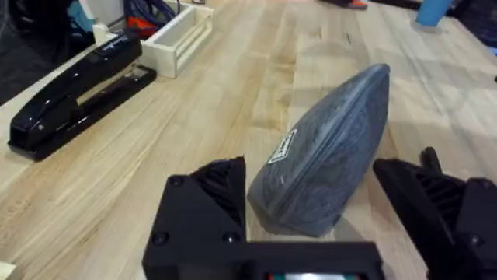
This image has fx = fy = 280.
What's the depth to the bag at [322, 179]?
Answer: 0.205 m
